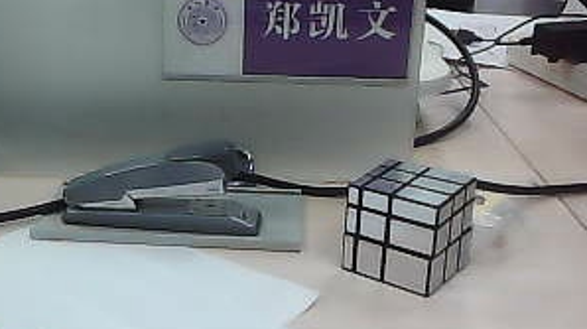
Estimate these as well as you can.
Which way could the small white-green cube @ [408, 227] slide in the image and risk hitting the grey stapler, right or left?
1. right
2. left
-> 2
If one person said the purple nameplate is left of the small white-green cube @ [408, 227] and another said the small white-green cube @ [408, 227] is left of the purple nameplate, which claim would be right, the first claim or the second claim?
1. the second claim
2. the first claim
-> 2
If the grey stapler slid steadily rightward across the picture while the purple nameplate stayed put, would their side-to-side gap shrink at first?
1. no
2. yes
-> 2
